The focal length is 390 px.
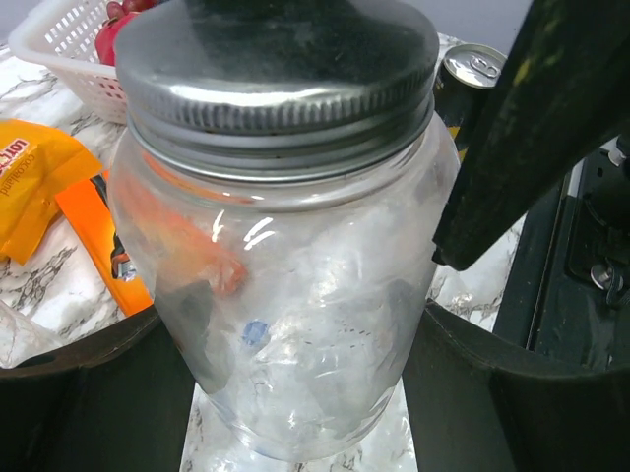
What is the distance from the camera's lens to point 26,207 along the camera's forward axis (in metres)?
0.34

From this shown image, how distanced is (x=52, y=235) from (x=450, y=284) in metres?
0.38

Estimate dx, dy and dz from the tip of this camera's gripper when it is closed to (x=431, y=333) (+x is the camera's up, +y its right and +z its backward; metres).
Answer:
(-0.005, 0.035, 0.052)

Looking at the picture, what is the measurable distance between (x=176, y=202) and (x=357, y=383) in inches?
2.38

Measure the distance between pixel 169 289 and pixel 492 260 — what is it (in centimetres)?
37.1

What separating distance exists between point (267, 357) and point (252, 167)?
41 mm

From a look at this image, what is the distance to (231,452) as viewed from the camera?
0.924 feet

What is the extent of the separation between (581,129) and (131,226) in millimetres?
70

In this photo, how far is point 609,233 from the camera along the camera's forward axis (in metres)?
0.40

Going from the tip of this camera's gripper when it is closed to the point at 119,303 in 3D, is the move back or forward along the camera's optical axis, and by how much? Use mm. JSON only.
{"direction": "forward", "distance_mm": 168}

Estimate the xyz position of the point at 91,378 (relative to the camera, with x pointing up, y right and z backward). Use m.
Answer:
(-0.025, -0.042, -0.071)

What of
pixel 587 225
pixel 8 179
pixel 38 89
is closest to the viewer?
pixel 8 179

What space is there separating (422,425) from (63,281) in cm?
35.1

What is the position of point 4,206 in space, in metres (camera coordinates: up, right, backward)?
(0.029, -0.263, -0.320)

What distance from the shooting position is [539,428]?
55 millimetres

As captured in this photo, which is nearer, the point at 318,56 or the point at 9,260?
the point at 318,56

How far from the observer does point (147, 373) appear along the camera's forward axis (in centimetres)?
9.3

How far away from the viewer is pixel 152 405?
96mm

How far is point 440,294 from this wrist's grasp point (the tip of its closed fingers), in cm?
24.4

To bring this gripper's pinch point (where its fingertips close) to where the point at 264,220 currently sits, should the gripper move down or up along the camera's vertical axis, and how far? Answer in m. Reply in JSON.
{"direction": "up", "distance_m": 0.022}

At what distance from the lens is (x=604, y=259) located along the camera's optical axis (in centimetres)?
38.2

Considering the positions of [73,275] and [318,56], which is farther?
[73,275]

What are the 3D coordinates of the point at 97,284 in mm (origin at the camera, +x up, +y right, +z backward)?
(-40, -198, -344)

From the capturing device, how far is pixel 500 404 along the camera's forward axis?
61 millimetres

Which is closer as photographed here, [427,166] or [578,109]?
[578,109]

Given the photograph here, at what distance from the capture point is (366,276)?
0.07m

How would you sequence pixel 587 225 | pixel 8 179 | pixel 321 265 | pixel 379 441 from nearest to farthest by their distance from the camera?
pixel 321 265, pixel 379 441, pixel 8 179, pixel 587 225
